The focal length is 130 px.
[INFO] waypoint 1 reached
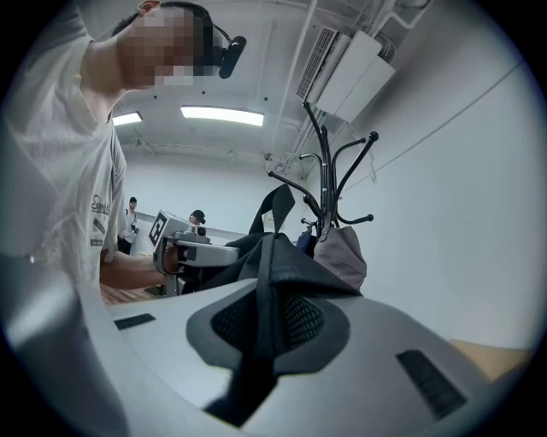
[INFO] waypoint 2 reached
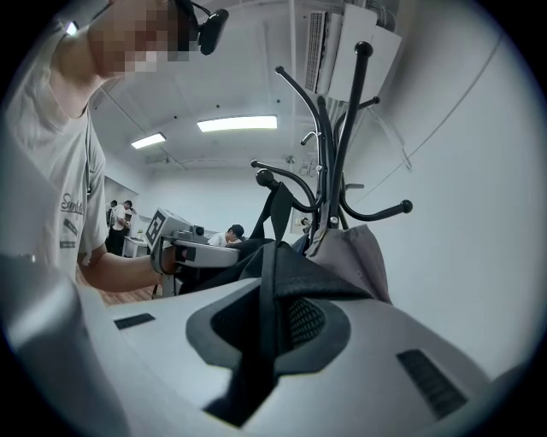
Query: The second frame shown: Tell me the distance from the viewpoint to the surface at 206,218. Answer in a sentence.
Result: The z-distance from the camera to the surface at 206,218 is 8.8 feet.
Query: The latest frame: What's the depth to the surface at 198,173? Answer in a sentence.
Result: The surface at 198,173 has a depth from the camera of 9.9 feet.
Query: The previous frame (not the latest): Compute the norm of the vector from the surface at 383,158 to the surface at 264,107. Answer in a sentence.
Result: The estimated distance from the surface at 264,107 to the surface at 383,158 is 6.0 feet.
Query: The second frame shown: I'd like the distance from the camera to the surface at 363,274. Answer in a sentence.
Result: Along the camera's viewing axis, the surface at 363,274 is 0.4 feet out.
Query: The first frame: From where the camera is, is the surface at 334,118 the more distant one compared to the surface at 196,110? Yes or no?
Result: yes
